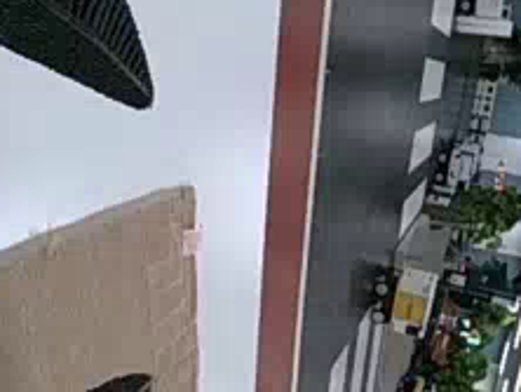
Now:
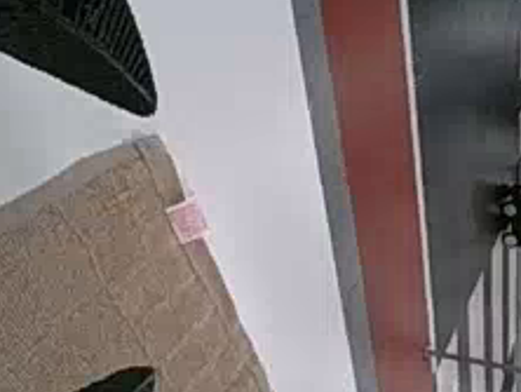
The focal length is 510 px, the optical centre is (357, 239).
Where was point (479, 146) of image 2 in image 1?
[364, 226]
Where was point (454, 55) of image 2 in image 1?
[354, 142]
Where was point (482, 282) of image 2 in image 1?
[346, 352]
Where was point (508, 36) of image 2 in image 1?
[403, 134]
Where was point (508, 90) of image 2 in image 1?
[396, 180]
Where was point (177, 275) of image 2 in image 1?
[179, 272]
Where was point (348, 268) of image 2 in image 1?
hidden
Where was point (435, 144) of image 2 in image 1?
[325, 216]
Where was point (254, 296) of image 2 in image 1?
[211, 299]
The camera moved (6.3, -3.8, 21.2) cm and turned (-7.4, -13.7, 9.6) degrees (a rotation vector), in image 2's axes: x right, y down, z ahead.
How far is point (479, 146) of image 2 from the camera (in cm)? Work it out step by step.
Same point in image 1: (364, 226)
Lens distortion: small
With the camera's turn undone = (364, 226) rotated by (7.4, 13.7, -9.6) degrees = (481, 146)
Disparity in x = 481 - 479 = 2 px, too small to triangulate
Depth ≈ 447.0 cm
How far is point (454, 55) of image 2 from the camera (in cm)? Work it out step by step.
Same point in image 1: (354, 142)
Lens distortion: small
With the camera's turn undone = (354, 142) rotated by (7.4, 13.7, -9.6) degrees = (457, 60)
Disparity in y = 60 - 55 = 5 px, too small to triangulate
Depth ≈ 358.2 cm
